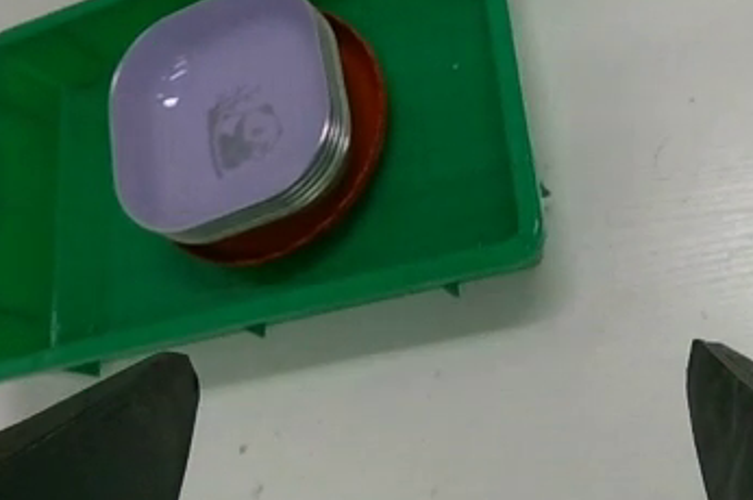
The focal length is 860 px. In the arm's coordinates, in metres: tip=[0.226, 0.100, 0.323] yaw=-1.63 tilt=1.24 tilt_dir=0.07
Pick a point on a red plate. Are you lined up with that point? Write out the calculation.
Red plate: pixel (353, 159)
Where the gripper would land if lowered straight down: (677, 493)
Error right in the image ≈ -0.161 m
Error up in the image ≈ 0.188 m
Image right, in the arm's axes = (cos(yaw), sin(yaw)) = (cos(-1.63), sin(-1.63)) = (-0.059, -0.998)
Image up, in the arm's axes = (-sin(yaw), cos(yaw)) = (0.998, -0.059)
Move = error right × image right + error up × image up = -0.161 × (-0.059, -0.998) + 0.188 × (0.998, -0.059) = (0.197, 0.150) m
Goal = tip + move = (0.226, 0.100) + (0.197, 0.150) = (0.423, 0.250) m
Length of the move = √(0.197² + 0.150²) = 0.248 m
Lined up (within 0.02 m)? 0.248 ≥ 0.02, so no
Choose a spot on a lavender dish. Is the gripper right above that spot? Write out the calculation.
Lavender dish: pixel (223, 131)
Where the gripper would land if lowered straight down: (677, 493)
Error right in the image ≈ -0.249 m
Error up in the image ≈ 0.219 m
Image right, in the arm's axes = (cos(yaw), sin(yaw)) = (cos(-1.63), sin(-1.63)) = (-0.059, -0.998)
Image up, in the arm's axes = (-sin(yaw), cos(yaw)) = (0.998, -0.059)
Move = error right × image right + error up × image up = -0.249 × (-0.059, -0.998) + 0.219 × (0.998, -0.059) = (0.233, 0.236) m
Goal = tip + move = (0.226, 0.100) + (0.233, 0.236) = (0.459, 0.336) m
Length of the move = √(0.233² + 0.236²) = 0.332 m
Lined up (within 0.02 m)? 0.332 ≥ 0.02, so no
